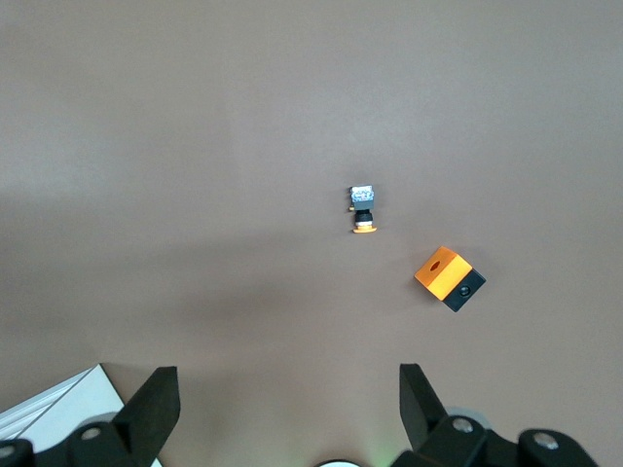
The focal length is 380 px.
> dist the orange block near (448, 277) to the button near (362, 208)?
6.8in
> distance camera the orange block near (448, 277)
23.1in
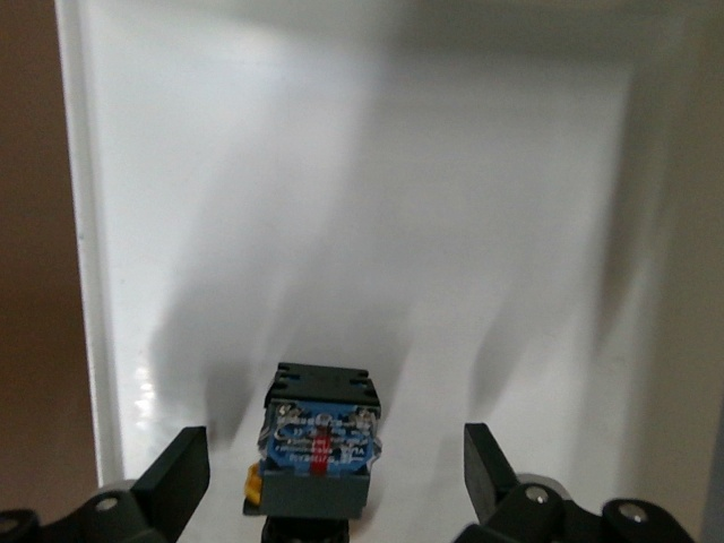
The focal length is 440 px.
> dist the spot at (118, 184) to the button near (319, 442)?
4.5in
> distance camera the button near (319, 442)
5.5in
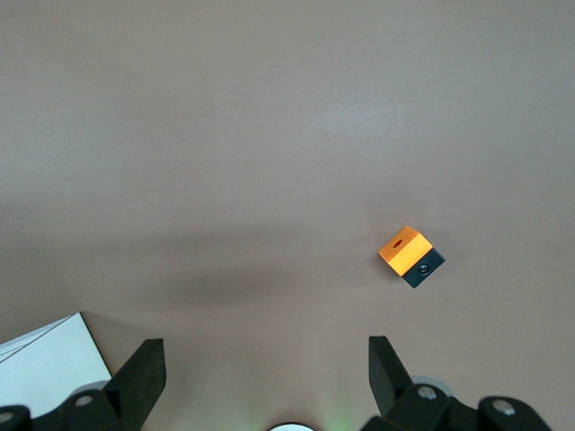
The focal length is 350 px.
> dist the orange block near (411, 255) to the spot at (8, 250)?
29.5in
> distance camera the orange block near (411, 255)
22.2in
